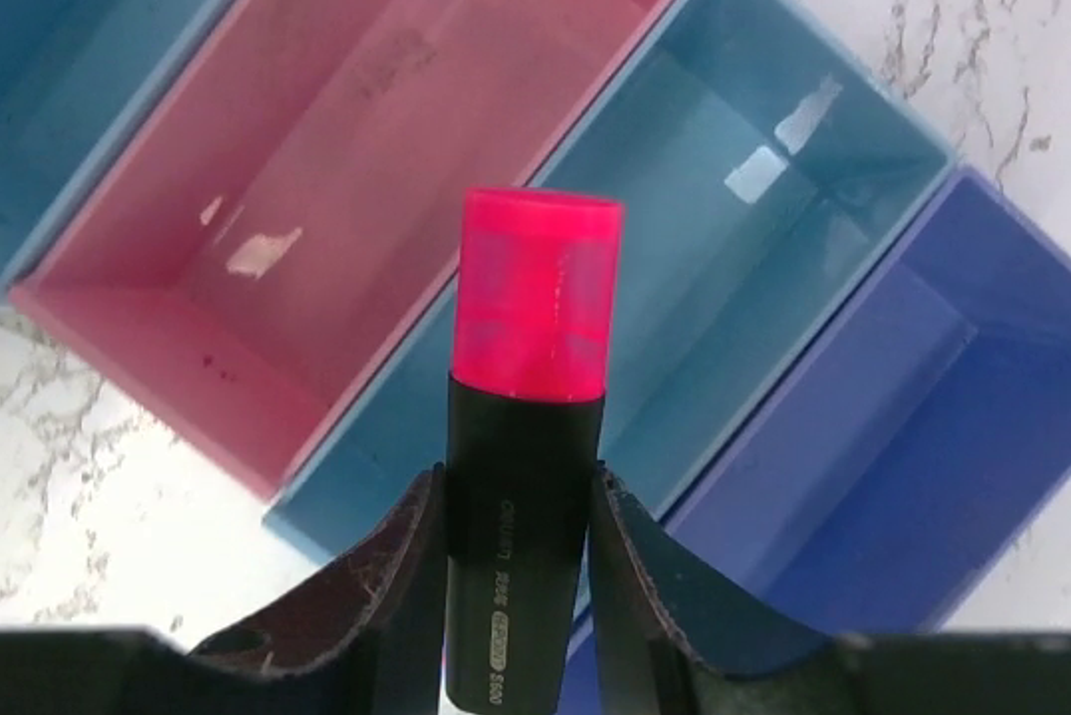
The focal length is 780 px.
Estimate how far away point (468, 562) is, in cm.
14.1
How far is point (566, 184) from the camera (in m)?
0.24
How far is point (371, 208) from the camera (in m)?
0.24
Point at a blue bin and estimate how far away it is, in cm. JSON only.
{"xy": [48, 14], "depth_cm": 22.6}
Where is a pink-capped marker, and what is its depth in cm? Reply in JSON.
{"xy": [540, 249], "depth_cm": 12.4}
